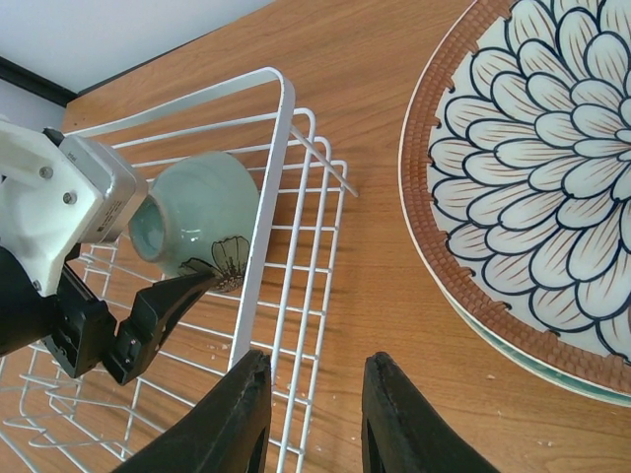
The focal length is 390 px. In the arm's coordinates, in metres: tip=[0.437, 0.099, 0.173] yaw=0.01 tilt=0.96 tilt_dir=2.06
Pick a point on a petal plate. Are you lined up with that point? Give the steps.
Petal plate: at (552, 168)
Going straight down, the gripper lands at: (478, 364)
Gap right in the image ≈ 0.056 m
Gap up in the image ≈ 0.087 m
Image right, in the arm's axes = (cos(yaw), sin(yaw)) = (cos(0.01), sin(0.01)) = (1.000, 0.010)
Image up, in the arm's axes = (-sin(yaw), cos(yaw)) = (-0.010, 1.000)
Move = gap right * image right + gap up * image up = 0.056 * (1.000, 0.010) + 0.087 * (-0.010, 1.000) = (0.055, 0.088) m
Target = tip + move = (0.437, 0.099) + (0.055, 0.088) = (0.492, 0.187) m
Distance to move = sqrt(0.055^2 + 0.088^2) = 0.104 m
Lined up (within 0.02 m)? 0.104 >= 0.02, so no
